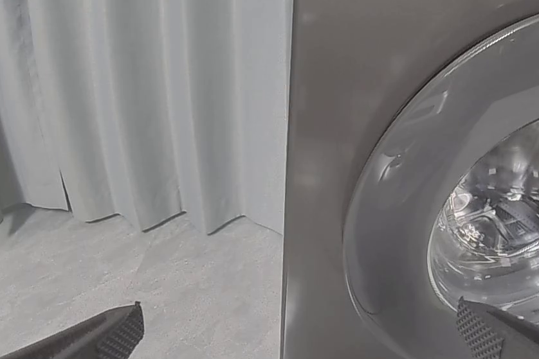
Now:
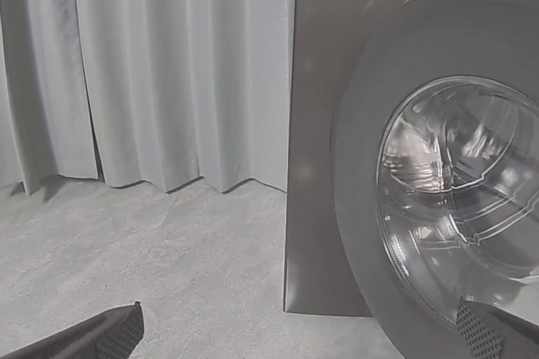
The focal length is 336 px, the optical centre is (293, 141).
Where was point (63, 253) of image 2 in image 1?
[23, 305]
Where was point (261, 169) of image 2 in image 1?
[253, 205]
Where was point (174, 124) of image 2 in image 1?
[149, 150]
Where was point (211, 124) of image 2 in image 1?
[192, 152]
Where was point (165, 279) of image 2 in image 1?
[136, 348]
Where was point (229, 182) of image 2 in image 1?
[215, 222]
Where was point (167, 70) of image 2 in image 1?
[138, 86]
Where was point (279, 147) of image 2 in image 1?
[275, 180]
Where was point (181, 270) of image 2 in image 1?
[156, 336]
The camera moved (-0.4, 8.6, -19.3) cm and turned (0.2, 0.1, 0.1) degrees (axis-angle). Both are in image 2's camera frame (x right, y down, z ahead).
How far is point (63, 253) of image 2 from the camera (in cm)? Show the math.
Same point in image 1: (23, 305)
Lens distortion: too large to triangulate
Depth by eye ≈ 82.9 cm
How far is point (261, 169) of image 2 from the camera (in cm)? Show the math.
Same point in image 1: (253, 205)
Lens distortion: small
Without the rotation = (253, 205) rotated by (-0.2, -0.1, -0.1) degrees = (252, 206)
Shift in y = 206 - 169 = 37 px
Pixels from centre = 206 - 141 = 65 px
Depth = (focal length * move down - pixels from centre * move ahead) / shift = (336 * 8.6 - 65 * (-19.3)) / 37 = (2889.6 - (-1254.5)) / 37 = 4144.1 / 37 = 112.0 cm
